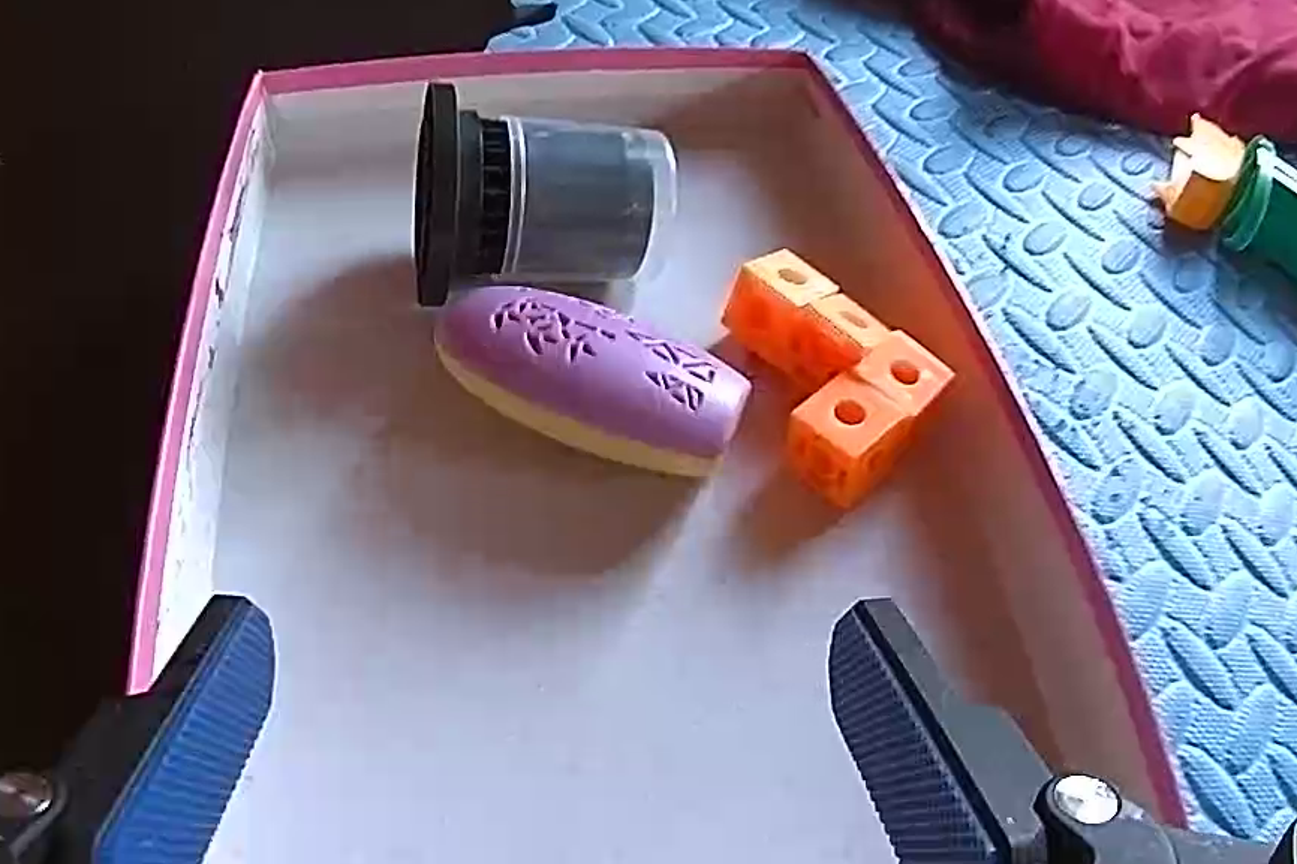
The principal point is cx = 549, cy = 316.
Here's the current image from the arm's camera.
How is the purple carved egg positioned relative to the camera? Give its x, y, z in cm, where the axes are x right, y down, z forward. (0.6, 0.3, 19.8)
